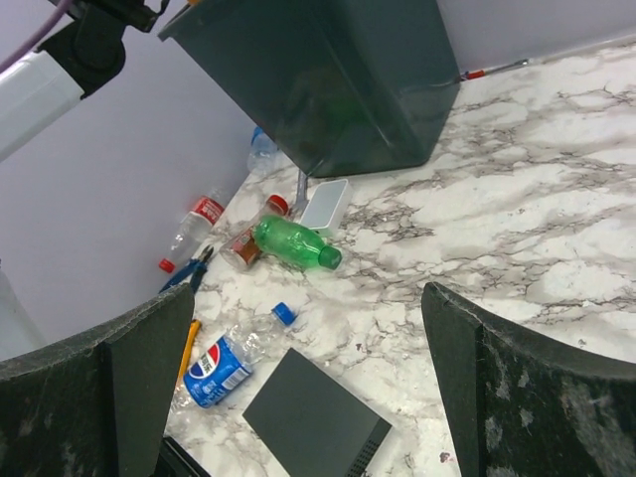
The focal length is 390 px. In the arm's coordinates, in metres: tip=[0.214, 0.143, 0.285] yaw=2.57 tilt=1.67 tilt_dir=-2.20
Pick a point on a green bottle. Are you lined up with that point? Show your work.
Green bottle: pixel (293, 243)
Going straight down, the gripper lands at: (503, 475)
Offset right in the image ≈ -0.184 m
Offset up in the image ≈ 0.323 m
Image right, in the arm's axes = (cos(yaw), sin(yaw)) = (cos(2.57), sin(2.57)) = (-0.841, 0.541)
Image up, in the arm's axes = (-sin(yaw), cos(yaw)) = (-0.541, -0.841)
Move = offset right · image right + offset up · image up = -0.184 · (-0.841, 0.541) + 0.323 · (-0.541, -0.841) = (-0.020, -0.371) m
Goal = tip + move = (0.214, 0.143) + (-0.020, -0.371) = (0.194, -0.228) m
Length of the move = √((-0.020)² + (-0.371)²) = 0.372 m
Lined up (within 0.02 m)? 0.372 ≥ 0.02, so no
